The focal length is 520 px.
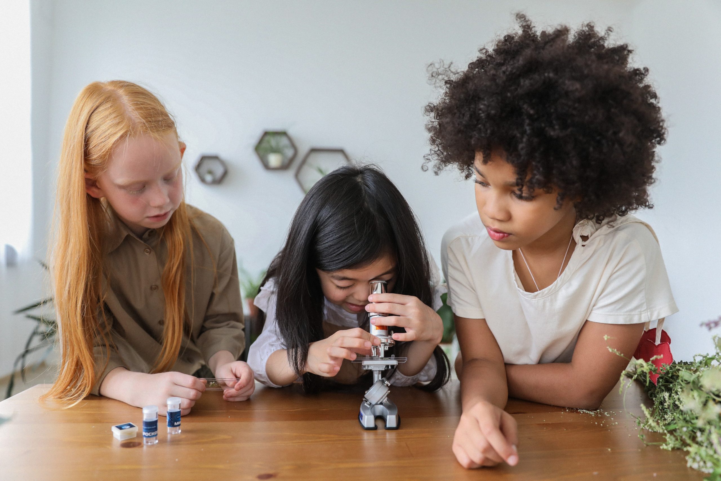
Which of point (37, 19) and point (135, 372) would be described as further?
point (37, 19)

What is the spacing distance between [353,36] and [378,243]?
11.7 feet

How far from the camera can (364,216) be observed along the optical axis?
1119 millimetres

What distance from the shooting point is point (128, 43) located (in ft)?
13.3

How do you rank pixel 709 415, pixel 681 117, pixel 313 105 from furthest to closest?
pixel 313 105, pixel 681 117, pixel 709 415

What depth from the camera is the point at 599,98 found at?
882 millimetres

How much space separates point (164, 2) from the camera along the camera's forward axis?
4051 mm

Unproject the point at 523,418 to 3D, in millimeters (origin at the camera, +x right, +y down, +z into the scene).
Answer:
(310, 340, 998)

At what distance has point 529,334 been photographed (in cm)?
116

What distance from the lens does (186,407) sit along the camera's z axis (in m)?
0.99

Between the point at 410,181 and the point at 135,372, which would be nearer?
the point at 135,372

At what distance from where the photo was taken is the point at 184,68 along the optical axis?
162 inches

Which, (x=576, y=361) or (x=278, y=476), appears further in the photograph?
(x=576, y=361)

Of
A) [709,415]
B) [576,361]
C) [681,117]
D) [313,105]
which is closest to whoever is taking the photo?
[709,415]

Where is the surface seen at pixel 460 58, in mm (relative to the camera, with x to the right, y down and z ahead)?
(846, -1534, 4406)

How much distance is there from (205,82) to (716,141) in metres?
3.59

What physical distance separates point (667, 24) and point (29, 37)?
4.48m

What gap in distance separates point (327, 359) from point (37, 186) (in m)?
3.52

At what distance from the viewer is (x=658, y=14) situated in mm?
3908

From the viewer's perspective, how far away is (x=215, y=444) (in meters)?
0.85

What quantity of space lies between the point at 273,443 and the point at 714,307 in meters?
3.20

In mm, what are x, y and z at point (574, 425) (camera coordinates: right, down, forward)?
(394, 340, 963)

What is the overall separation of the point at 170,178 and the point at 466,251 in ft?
2.33
